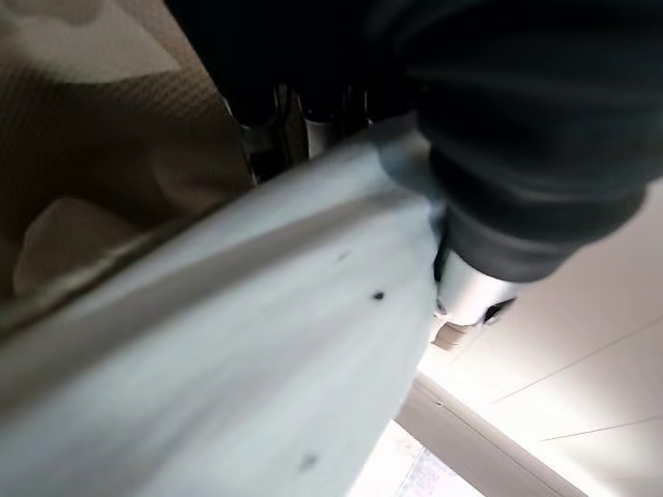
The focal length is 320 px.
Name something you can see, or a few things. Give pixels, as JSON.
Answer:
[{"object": "white cloth", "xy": [228, 362]}]

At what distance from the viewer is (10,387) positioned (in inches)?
2.95

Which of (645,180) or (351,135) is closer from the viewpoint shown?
(645,180)

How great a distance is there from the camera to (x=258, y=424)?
0.097 meters

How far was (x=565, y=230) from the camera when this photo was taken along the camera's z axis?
3.09 inches

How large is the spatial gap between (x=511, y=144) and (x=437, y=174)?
0.024 meters

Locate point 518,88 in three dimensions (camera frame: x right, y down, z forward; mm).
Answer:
(33, -33, 60)

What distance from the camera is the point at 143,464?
8.2cm

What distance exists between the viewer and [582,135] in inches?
2.43

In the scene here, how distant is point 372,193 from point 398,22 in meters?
0.044

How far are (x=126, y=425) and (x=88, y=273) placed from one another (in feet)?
0.135

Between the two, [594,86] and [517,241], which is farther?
[517,241]

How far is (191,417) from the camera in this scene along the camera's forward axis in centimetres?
8.7

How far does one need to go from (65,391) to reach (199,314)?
0.034m

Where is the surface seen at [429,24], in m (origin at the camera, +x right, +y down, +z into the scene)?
(0.018, -0.049, 0.066)

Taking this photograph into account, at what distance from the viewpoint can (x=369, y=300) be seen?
111 millimetres

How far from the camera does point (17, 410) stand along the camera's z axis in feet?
0.240

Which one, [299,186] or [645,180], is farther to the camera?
[299,186]
